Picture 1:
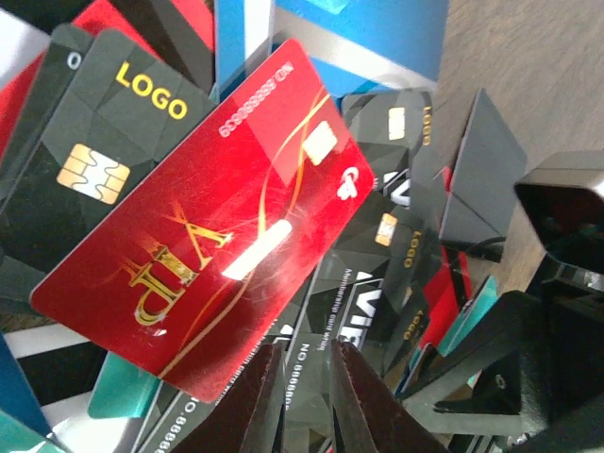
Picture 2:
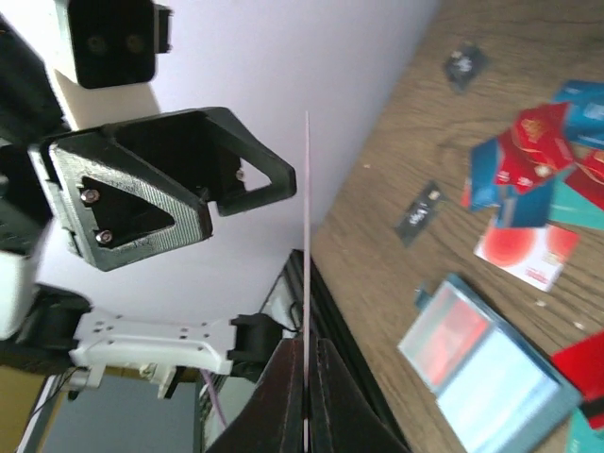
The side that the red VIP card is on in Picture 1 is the left.
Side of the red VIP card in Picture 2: right.
